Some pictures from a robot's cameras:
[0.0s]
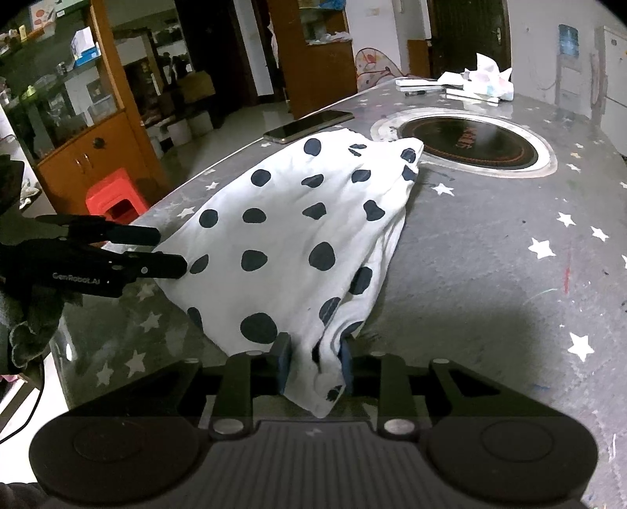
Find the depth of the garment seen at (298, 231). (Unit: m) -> Approx. 0.206 m
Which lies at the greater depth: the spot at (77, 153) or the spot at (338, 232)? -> The spot at (77, 153)
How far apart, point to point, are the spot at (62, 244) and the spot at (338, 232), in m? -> Approx. 0.195 m
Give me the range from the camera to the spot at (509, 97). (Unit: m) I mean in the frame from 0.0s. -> Approx. 0.527 m
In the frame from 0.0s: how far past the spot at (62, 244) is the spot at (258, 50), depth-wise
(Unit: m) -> Approx. 3.075 m
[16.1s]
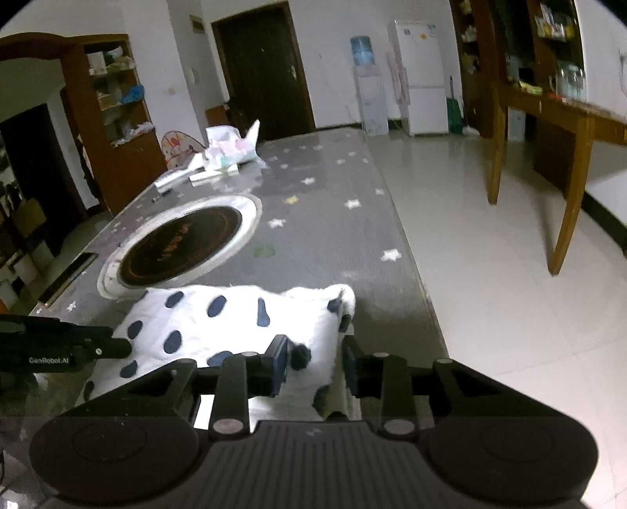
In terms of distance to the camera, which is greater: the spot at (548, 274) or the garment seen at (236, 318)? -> The spot at (548, 274)
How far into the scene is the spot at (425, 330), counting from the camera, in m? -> Approx. 0.220 m
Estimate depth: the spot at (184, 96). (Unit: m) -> Approx. 2.537 m
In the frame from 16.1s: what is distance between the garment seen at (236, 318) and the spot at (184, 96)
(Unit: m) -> Approx. 3.318 m
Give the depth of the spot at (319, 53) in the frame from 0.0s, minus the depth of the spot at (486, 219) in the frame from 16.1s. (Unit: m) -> 0.876 m
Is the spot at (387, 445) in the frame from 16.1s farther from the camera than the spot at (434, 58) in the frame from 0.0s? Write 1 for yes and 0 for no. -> 0
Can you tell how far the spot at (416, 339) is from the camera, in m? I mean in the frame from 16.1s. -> Approx. 0.216 m
